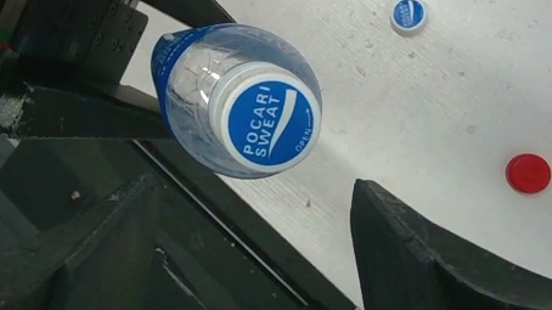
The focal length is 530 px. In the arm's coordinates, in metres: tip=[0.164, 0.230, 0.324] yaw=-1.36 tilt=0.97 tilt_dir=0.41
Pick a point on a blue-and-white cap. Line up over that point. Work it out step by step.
Blue-and-white cap: pixel (264, 106)
Where the gripper would land: (357, 163)
Offset right in the image ≈ 0.004 m
Offset up in the image ≈ 0.021 m
Image right, in the arm's axes = (cos(yaw), sin(yaw)) = (cos(-1.36), sin(-1.36)) = (0.209, -0.978)
Image up, in the arm's axes = (-sin(yaw), cos(yaw)) = (0.978, 0.209)
Move = offset right × image right + offset up × image up = 0.004 × (0.209, -0.978) + 0.021 × (0.978, 0.209) = (0.021, 0.000) m
New position = tip + move = (0.164, 0.230) + (0.021, 0.000) = (0.185, 0.230) m
Length of the move = √(0.021² + 0.000²) = 0.021 m
Lined up to begin with (within 0.02 m)? 0.021 ≥ 0.02, so no
